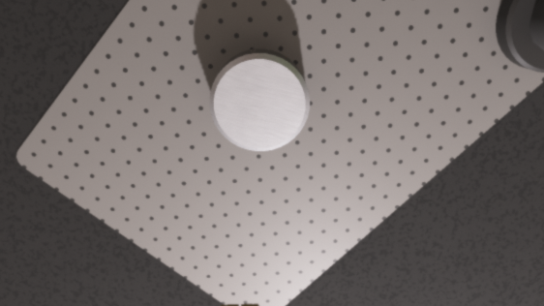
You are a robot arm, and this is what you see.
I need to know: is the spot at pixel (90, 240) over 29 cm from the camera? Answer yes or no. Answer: Yes.
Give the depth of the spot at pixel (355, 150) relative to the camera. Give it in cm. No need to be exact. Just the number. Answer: 41
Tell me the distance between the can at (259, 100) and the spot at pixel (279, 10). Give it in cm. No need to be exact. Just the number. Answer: 8
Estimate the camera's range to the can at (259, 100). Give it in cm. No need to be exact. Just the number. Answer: 35
